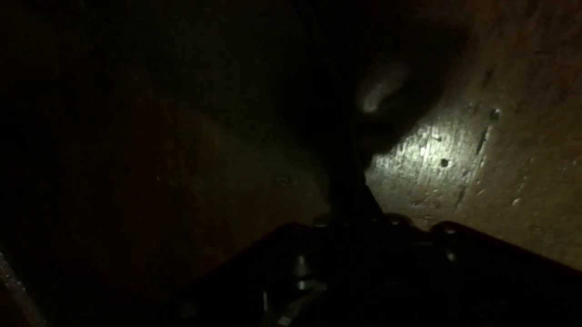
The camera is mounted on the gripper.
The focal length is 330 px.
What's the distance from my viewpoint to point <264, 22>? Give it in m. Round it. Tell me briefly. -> Close to 0.13 metres.
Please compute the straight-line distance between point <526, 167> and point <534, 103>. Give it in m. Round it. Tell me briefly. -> It comes to 0.03 metres.
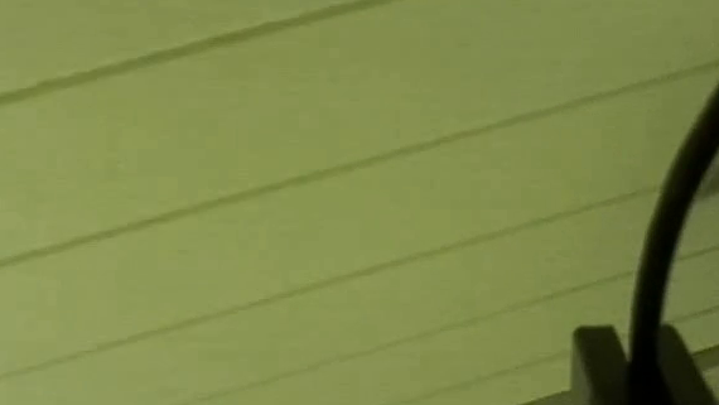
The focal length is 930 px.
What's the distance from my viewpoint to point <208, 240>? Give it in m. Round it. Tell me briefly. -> Close to 0.40 metres.
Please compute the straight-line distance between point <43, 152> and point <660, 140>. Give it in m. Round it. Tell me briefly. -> It comes to 0.26 metres.
